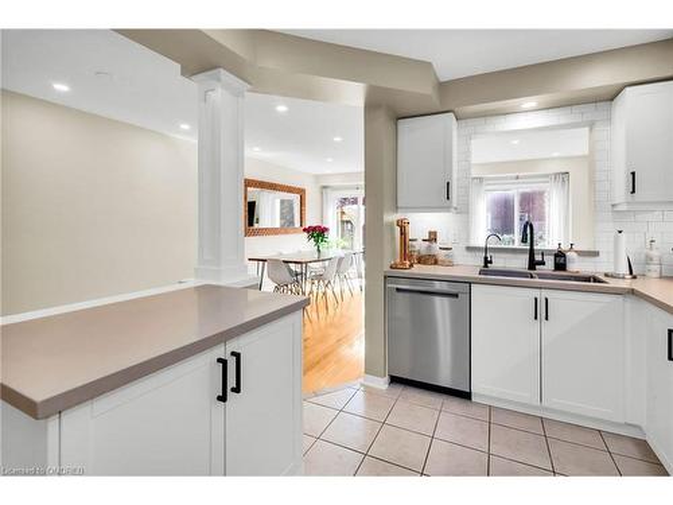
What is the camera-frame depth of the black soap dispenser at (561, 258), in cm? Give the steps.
Edge pixels: (559, 243), (559, 271)
Real size across the line of sight: about 21.7 cm
Size in pixels = 271 - 243 = 28 px
Focal length: about 340 px
Distance from the camera = focal length * real size / size in pixels = 340 * 21.7 / 28 = 263.5 cm
